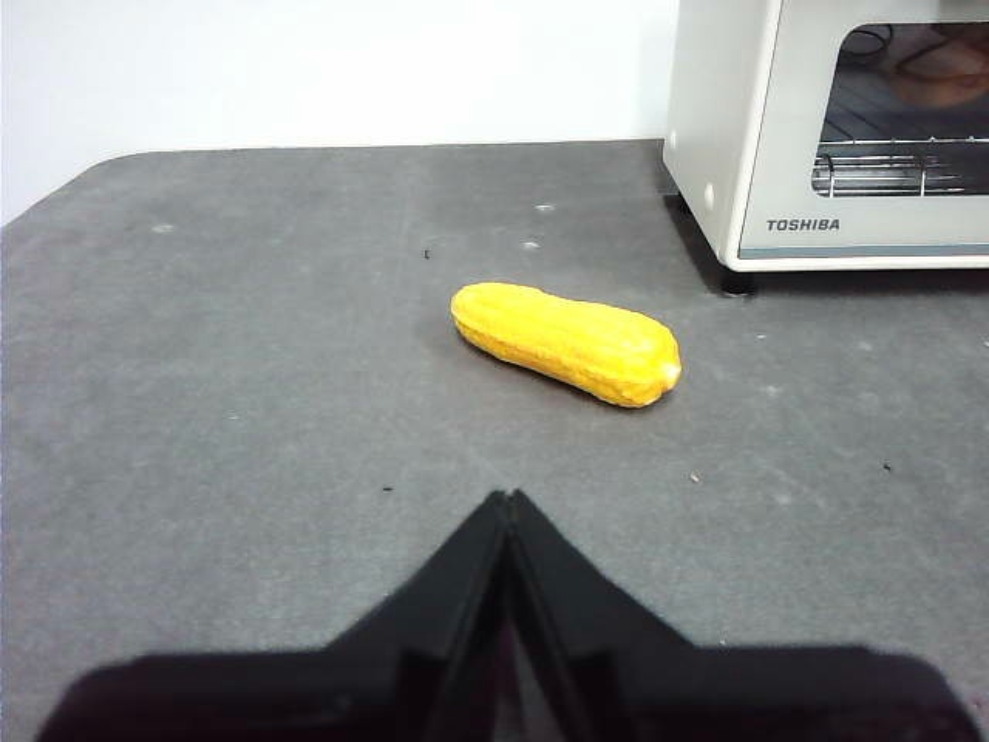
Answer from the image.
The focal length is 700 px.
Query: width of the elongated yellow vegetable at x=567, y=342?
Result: 1.6 inches
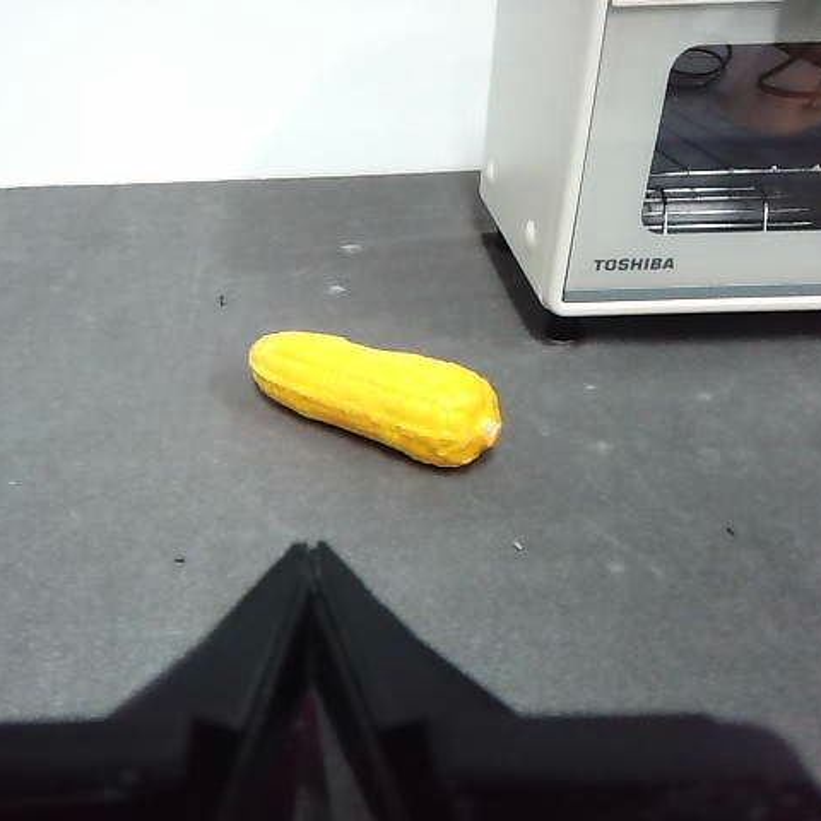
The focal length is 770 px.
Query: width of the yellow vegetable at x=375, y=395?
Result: 1.6 inches
